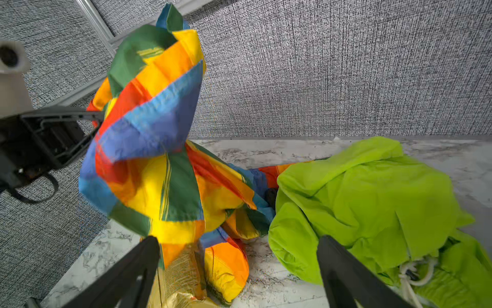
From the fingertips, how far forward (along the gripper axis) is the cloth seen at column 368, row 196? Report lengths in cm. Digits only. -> 15.1
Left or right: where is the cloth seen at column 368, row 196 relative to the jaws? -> right
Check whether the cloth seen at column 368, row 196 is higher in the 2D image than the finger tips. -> yes
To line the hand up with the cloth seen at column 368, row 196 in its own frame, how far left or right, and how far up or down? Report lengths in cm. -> right: 21.1, down: 10.2
